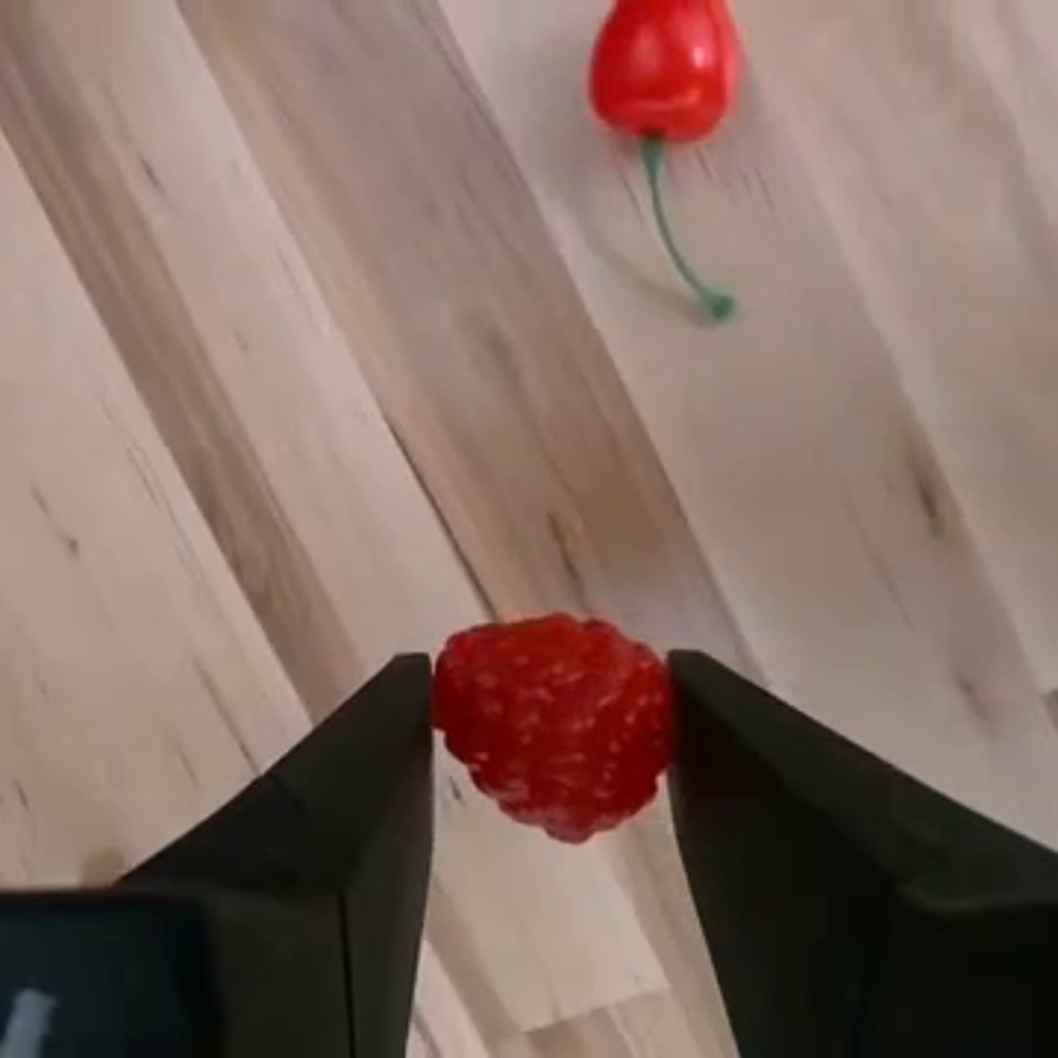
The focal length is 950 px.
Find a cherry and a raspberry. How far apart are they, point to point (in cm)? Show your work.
Cherry: at (668, 69), depth ≈ 14.6 cm
Raspberry: at (553, 724), depth ≈ 9.5 cm
Offset in the image plane ≈ 9.3 cm
Depth offset = 14.6 - 9.5 = 5.1 cm
Distance = √(offset in the image plane² + depth offset²) = √(9.3² + 5.1²) = 10.6 cm
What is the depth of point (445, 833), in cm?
19.4
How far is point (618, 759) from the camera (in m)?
0.096
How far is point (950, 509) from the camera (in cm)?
16.2
